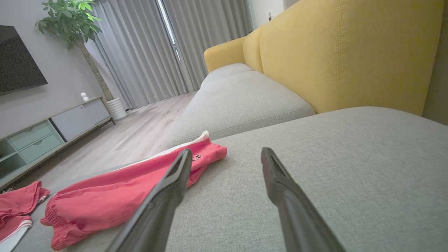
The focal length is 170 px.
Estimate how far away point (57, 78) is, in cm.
232.8
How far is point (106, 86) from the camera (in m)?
2.936
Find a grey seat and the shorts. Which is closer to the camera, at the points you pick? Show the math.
Grey seat: pixel (349, 168), depth ≈ 23.2 cm
Shorts: pixel (116, 195), depth ≈ 26.1 cm
Compare the depths: 23.2 < 26.1
Closer to the camera: grey seat
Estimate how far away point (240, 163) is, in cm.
30.4
